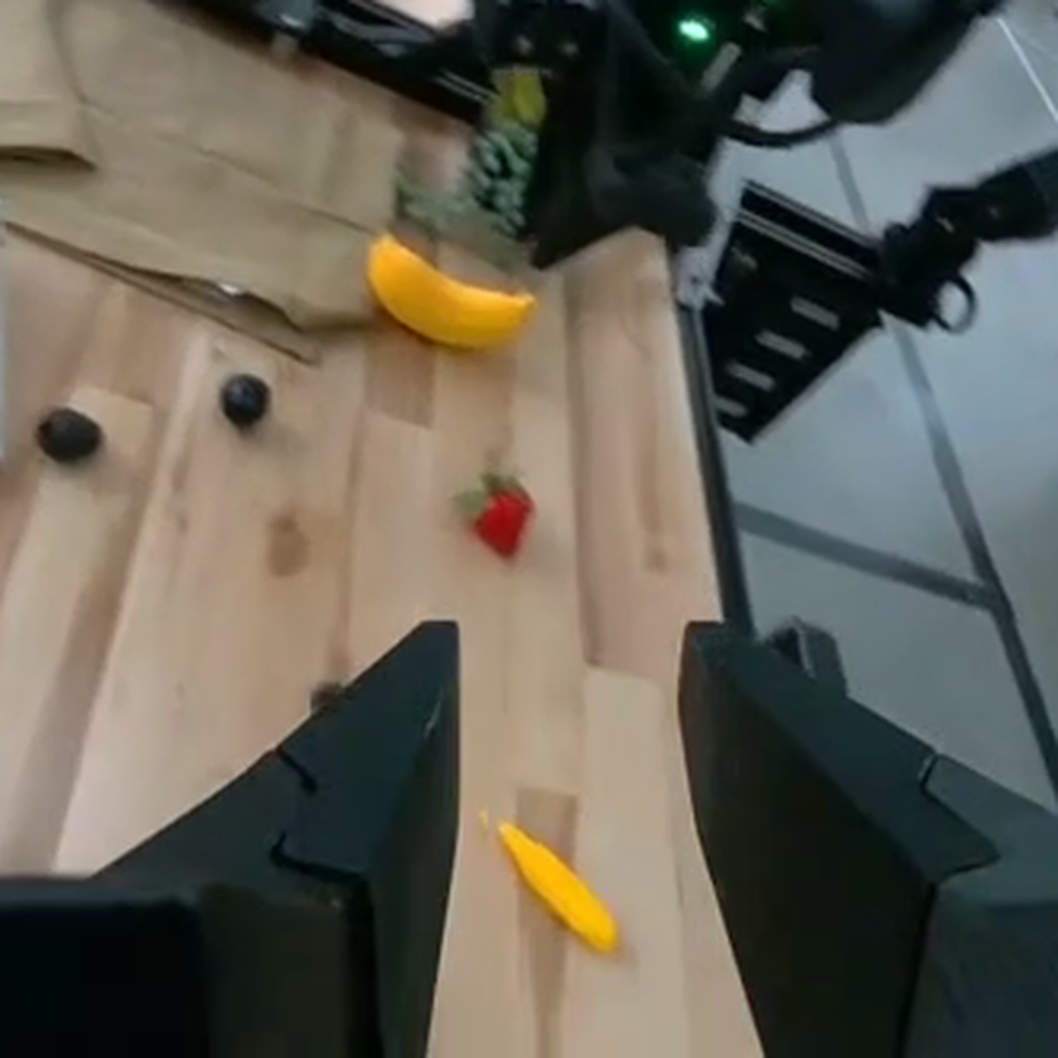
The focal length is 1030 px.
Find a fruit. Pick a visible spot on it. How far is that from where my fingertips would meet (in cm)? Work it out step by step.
Where the fingertips would meet: at (589, 676), depth ~ 11.0 cm
Fruit: at (464, 315), depth ~ 59.3 cm
Forward = object depth - fingertip depth = 59.3 - 11.0 = 48.3 cm
Right of the fingertips ~ -2.8 cm
Down from the fingertips ~ -12.4 cm
Total distance = sqrt(forward**2 + right**2 + down**2) = sqrt(48.3**2 + (-2.8)**2 + (-12.4)**2) = 49.9 cm
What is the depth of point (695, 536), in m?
0.624
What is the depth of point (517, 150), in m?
0.656
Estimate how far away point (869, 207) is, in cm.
335.9
